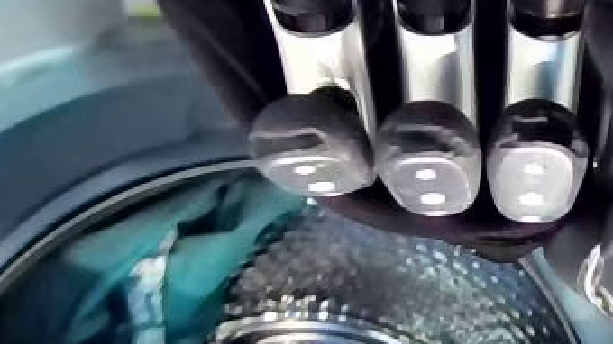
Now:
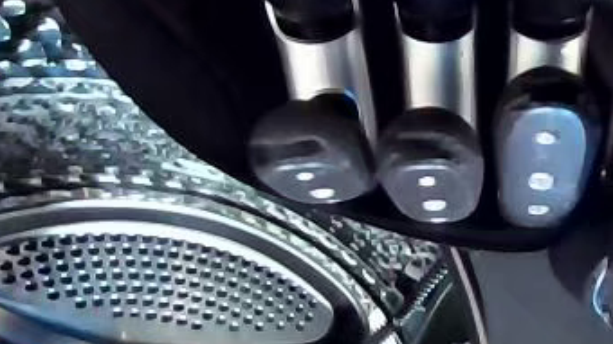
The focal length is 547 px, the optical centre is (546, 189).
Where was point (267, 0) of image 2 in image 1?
on the gripper
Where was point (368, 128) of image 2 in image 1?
moved
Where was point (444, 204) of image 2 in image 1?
on the gripper
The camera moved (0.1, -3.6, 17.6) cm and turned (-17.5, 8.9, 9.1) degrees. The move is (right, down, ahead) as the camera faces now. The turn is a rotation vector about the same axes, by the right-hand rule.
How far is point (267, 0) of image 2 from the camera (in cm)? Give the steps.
In image 1: it moves with the camera, so can't triangulate
Depth ≈ 8.4 cm
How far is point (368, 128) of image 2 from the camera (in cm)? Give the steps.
In image 1: it moved, so can't triangulate
Depth ≈ 9.4 cm
